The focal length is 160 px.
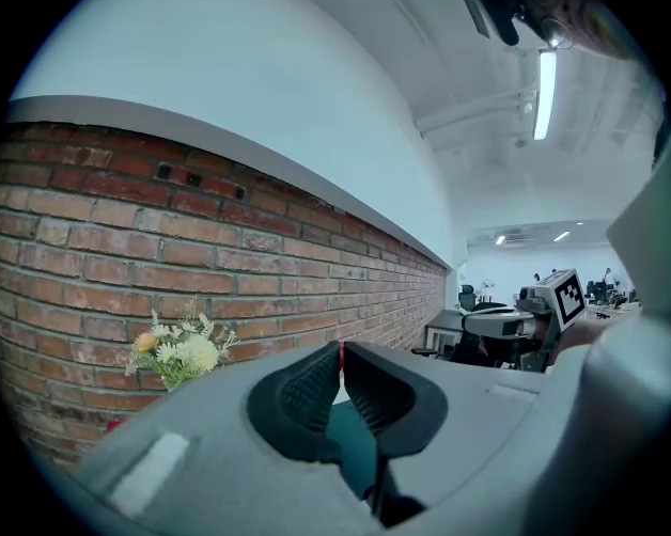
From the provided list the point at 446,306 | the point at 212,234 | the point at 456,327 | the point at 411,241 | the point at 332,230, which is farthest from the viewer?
the point at 446,306

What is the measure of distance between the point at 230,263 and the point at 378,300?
27.49 inches

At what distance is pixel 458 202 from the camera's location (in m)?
2.20

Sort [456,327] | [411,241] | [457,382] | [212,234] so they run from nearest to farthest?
1. [457,382]
2. [212,234]
3. [411,241]
4. [456,327]

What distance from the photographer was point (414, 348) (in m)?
1.12

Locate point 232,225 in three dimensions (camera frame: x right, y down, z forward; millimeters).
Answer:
(-257, -104, 356)

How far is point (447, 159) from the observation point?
1792 mm

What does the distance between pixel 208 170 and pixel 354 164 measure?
421mm

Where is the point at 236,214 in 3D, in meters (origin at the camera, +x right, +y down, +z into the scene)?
(-0.251, -0.136, 0.361)

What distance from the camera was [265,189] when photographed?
1.352 ft

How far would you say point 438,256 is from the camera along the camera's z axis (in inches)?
53.04

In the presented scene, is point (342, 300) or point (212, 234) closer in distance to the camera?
point (212, 234)

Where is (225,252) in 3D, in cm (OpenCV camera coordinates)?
(-26.4, -3.6, 34.7)

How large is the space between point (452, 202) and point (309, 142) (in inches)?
115.26

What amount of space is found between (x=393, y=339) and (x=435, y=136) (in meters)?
2.27

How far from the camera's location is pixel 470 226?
2205mm

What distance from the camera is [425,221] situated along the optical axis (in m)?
1.02

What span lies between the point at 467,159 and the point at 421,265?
1928 millimetres

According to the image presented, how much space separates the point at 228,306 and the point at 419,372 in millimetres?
417

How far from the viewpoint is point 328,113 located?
1.273 feet

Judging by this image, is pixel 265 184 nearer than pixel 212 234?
No

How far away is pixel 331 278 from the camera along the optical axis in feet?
1.93

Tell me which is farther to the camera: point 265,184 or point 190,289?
point 265,184
